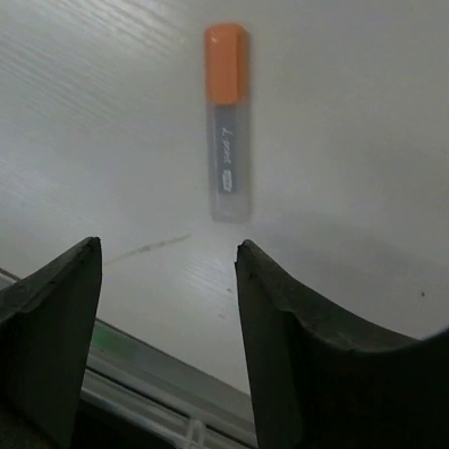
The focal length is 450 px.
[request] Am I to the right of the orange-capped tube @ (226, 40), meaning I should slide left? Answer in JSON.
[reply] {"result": false}
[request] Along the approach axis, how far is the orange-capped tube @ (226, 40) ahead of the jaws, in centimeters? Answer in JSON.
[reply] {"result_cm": 14.6}
